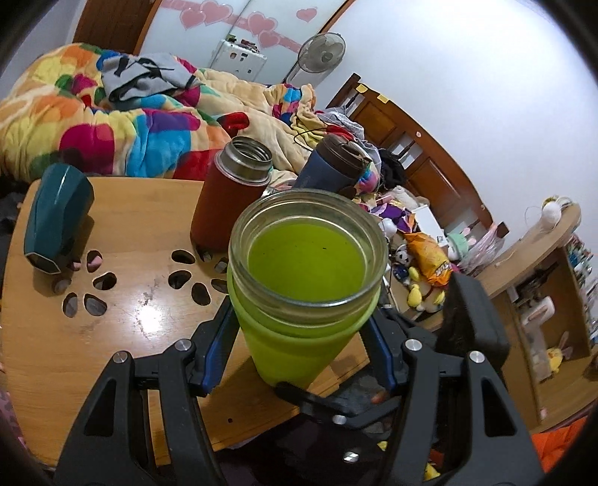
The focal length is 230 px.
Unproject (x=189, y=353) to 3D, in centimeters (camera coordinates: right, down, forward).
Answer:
(-4.0, 4.1, 7.1)

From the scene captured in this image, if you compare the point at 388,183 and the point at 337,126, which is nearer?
the point at 337,126

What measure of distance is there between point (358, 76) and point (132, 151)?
1.66 meters

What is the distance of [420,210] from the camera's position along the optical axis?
1.05m

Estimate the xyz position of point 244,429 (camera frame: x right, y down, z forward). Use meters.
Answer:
(-0.049, 0.169, 0.152)

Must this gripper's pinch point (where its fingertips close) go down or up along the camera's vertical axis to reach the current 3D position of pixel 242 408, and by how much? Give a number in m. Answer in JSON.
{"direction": "down", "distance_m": 0.116}

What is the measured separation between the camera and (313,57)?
1.34m

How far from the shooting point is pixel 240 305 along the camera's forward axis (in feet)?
0.27

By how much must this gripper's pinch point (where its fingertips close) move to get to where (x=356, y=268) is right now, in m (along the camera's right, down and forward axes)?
(0.025, -0.023, -0.032)

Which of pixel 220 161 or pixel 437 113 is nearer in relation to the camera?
pixel 220 161

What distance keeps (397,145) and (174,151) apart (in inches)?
51.08

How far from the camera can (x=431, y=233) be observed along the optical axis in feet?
3.08

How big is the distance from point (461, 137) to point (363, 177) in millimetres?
755

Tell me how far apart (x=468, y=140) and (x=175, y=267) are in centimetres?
142.0

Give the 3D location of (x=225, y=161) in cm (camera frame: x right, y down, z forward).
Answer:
(-6.5, -7.1, 18.7)

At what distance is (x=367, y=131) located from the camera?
1.38 m

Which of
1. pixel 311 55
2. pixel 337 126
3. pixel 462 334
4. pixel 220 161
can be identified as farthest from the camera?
pixel 311 55

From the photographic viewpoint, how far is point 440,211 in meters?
1.10

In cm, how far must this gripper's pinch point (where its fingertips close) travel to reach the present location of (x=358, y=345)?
21.0

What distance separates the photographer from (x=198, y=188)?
1.022 feet

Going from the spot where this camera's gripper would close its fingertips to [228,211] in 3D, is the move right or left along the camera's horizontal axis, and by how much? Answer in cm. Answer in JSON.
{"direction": "left", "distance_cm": 6.9}

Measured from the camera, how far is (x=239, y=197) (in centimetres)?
20.3

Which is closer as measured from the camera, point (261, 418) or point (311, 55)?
point (261, 418)

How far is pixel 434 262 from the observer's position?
0.77 meters

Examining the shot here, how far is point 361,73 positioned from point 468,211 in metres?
1.28

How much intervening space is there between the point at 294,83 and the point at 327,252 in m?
2.31

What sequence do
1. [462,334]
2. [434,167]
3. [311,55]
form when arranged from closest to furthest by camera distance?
[462,334] → [434,167] → [311,55]
